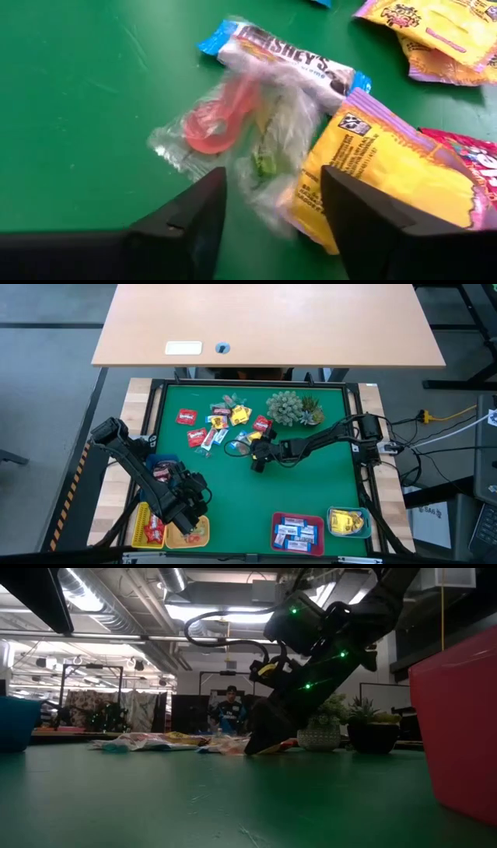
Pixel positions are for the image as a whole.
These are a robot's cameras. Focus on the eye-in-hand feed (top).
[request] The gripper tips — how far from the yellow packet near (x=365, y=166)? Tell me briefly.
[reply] From the fingertips, the distance to the yellow packet near (x=365, y=166) comes to 1.5 inches.
